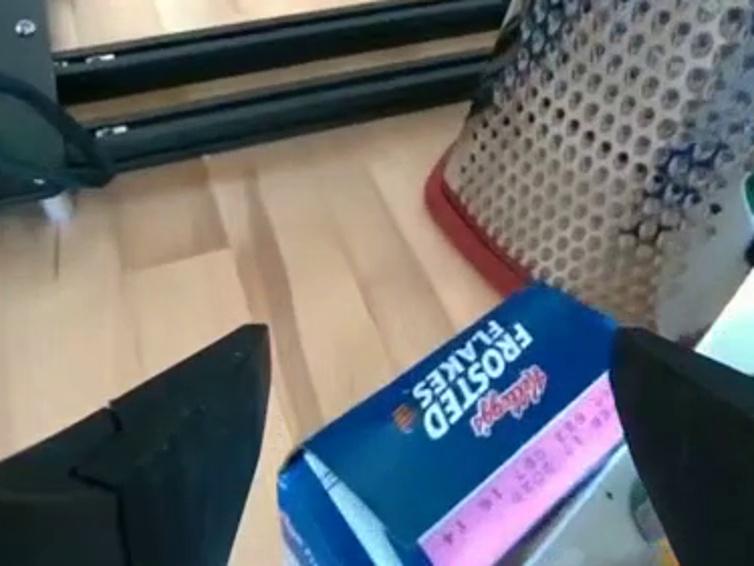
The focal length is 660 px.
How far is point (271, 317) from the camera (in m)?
0.28
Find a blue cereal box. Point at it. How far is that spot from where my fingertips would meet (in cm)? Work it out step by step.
Where the fingertips would meet: at (449, 355), depth ≈ 10.9 cm
Blue cereal box: at (418, 488), depth ≈ 12.0 cm
Forward = object depth - fingertip depth = 12.0 - 10.9 = 1.1 cm
Right of the fingertips ≈ -0.5 cm
Down from the fingertips ≈ 2.6 cm
Straight-line distance = sqrt(forward^2 + right^2 + down^2) = sqrt(1.1^2 + (-0.5)^2 + 2.6^2) = 2.9 cm
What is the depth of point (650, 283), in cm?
25.5
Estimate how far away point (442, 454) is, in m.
0.12
